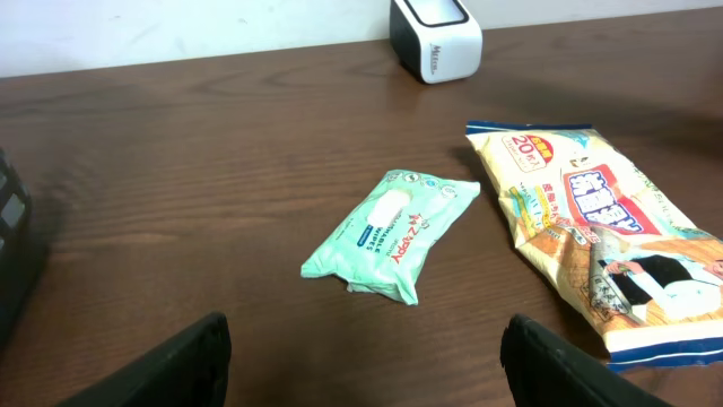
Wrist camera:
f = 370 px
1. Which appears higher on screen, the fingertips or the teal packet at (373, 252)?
The teal packet at (373, 252)
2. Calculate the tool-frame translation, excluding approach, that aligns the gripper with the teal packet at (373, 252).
Right 0.007m, then down 0.064m
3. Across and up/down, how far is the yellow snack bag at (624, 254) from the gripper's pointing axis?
Right 0.154m, then down 0.049m
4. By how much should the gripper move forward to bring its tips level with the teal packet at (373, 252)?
0.134m
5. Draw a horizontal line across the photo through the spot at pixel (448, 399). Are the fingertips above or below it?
Above
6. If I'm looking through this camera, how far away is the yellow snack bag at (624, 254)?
0.215m
